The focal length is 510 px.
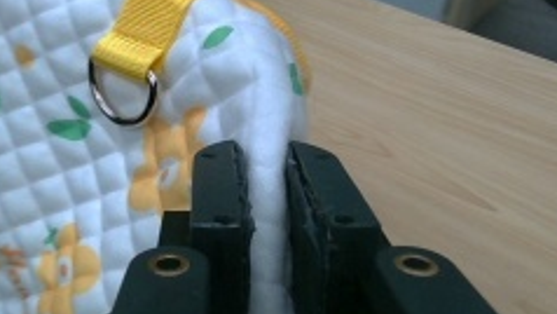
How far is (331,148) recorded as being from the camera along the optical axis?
0.36 m

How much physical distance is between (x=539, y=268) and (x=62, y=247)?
0.851ft

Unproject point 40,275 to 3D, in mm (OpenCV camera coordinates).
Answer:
(-79, 40, 161)

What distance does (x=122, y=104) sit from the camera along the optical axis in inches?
5.56

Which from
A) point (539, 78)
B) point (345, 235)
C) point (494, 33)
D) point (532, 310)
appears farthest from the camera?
point (494, 33)

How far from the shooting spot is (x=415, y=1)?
58.29 inches

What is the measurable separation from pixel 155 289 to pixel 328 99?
354mm

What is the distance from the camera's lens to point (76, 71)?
0.15 metres

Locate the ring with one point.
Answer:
[122, 92]

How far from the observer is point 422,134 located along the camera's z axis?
1.245 feet

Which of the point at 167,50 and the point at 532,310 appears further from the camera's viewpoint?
the point at 532,310

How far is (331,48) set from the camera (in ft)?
1.51

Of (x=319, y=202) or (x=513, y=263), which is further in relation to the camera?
(x=513, y=263)

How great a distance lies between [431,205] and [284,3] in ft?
0.92

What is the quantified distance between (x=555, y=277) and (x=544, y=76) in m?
0.20

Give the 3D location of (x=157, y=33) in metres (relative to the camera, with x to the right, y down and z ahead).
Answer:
(-0.032, -0.032, 0.130)

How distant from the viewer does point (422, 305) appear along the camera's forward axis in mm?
63

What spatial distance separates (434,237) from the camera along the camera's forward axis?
31.3 cm
